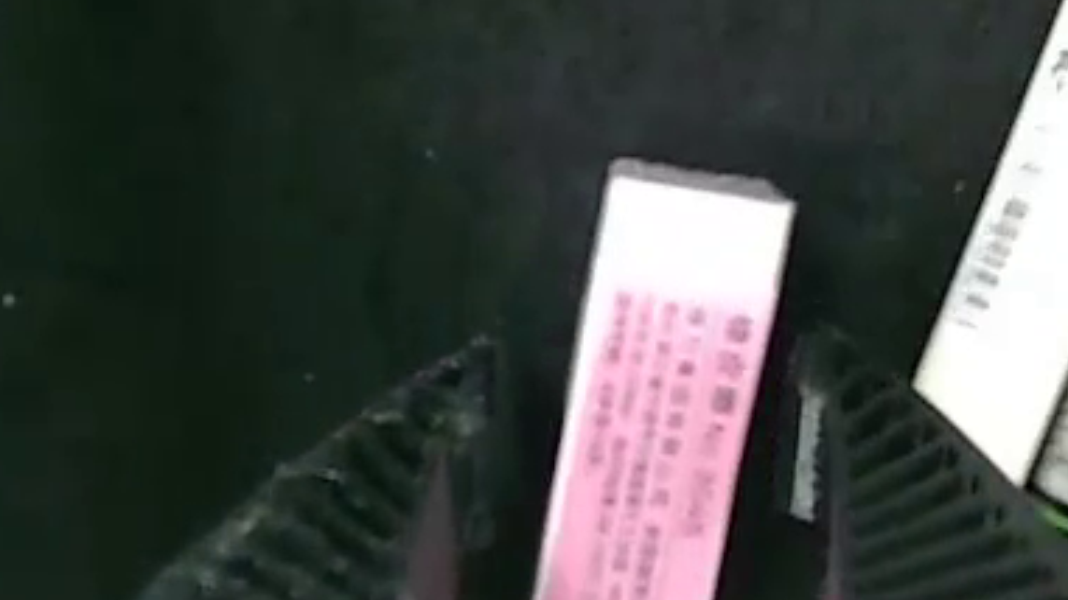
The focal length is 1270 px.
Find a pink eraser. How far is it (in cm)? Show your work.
Location: (690, 248)
Edges: (557, 476), (730, 511)
Apparent size = √((730 - 557)² + (511 - 476)²) = 177 px
Physical size ≈ 1.6 cm
Depth = focal length × physical size / apparent size = 1270 × 1.6 / 177 = 11.5 cm
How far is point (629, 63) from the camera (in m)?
0.125
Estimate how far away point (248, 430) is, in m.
0.133
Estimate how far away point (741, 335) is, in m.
0.112
